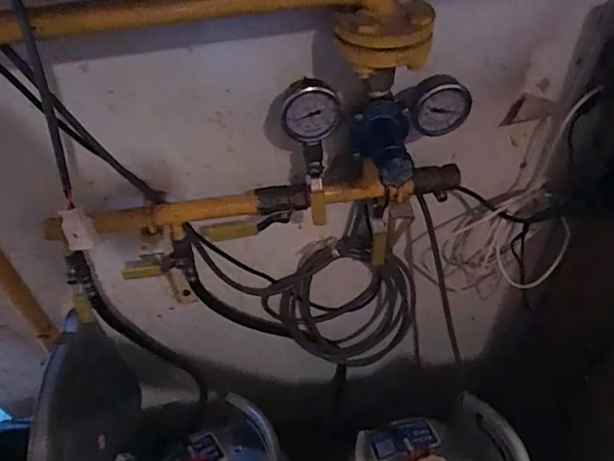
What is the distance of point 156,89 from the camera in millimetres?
560

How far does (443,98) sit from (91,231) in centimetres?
40.7

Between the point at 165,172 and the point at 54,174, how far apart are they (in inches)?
5.18

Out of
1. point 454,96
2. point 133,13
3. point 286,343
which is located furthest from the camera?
point 286,343

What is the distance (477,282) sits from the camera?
0.940 m

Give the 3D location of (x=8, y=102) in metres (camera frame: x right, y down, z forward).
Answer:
(-0.327, -0.140, 0.553)

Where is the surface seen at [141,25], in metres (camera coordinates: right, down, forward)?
(-0.153, -0.190, 0.468)

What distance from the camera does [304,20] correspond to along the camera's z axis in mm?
512

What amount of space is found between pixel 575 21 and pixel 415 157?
243mm

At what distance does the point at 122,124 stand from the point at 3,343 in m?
0.483

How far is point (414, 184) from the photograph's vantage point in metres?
0.638

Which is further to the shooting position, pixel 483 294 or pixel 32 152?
pixel 483 294

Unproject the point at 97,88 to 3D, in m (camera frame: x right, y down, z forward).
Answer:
(-0.231, -0.156, 0.555)

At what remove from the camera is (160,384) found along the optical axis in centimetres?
99.1

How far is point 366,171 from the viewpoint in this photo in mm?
614

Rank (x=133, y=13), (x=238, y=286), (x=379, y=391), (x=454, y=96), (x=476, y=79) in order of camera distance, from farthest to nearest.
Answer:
(x=379, y=391)
(x=238, y=286)
(x=476, y=79)
(x=454, y=96)
(x=133, y=13)

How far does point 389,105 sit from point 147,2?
26.2 cm

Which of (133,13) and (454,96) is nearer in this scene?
(133,13)

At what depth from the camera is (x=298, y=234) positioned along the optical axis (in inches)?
29.96

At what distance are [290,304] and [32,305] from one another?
1.271ft

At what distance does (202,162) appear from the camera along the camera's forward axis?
64.5 centimetres

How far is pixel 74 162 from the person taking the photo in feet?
2.037

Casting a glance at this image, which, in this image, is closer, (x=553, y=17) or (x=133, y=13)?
(x=133, y=13)
